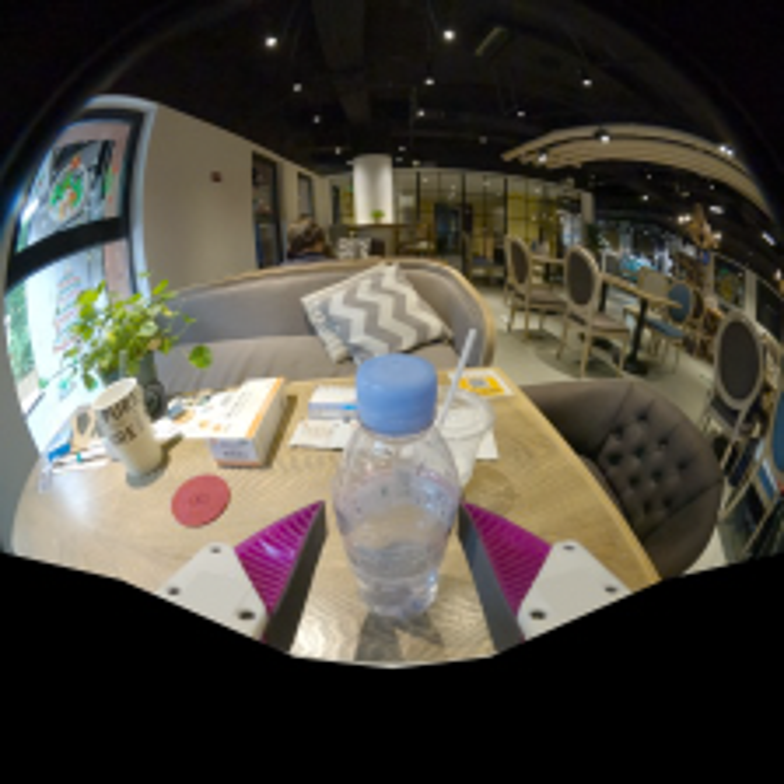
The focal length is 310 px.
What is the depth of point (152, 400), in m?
0.36
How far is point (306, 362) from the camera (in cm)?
117.9
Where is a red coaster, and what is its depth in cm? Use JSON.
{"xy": [197, 502], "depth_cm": 30.6}
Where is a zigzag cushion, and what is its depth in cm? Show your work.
Pixel: (379, 313)
Opposite edges: (343, 340), (421, 301)
Size in the image = sqrt((421 - 343)^2 + (340 - 301)^2) = 87 px
Real size: about 35.8 cm
Distance from the camera = focal length * real size / size in the image = 310 * 35.8 / 87 = 127.6 cm
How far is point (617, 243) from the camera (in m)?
4.65
